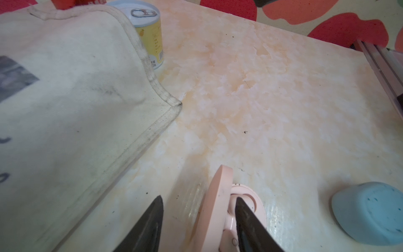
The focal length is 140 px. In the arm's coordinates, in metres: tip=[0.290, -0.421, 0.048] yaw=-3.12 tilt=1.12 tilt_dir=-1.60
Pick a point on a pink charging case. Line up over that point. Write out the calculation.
Pink charging case: pixel (217, 209)
Spot straight below the gripper: (195, 210)
Gap right in the picture ≈ 0.009 m
Gap up in the picture ≈ -0.005 m
Picture right, in the arm's axes = (cos(yaw), sin(yaw)) = (cos(-3.12), sin(-3.12)) = (-1.000, -0.022)
Picture up, in the arm's axes = (-sin(yaw), cos(yaw)) = (0.022, -1.000)
Move = gap right × picture right + gap up × picture up = 0.009 × (-1.000, -0.022) + (-0.005) × (0.022, -1.000) = (-0.009, 0.005) m
Goal = tip + move = (0.290, -0.421) + (-0.009, 0.005) = (0.281, -0.416) m
Distance to move = √((-0.009)² + 0.005²) = 0.010 m
Lined up to begin with (within 0.02 m)? 0.010 < 0.02, so yes
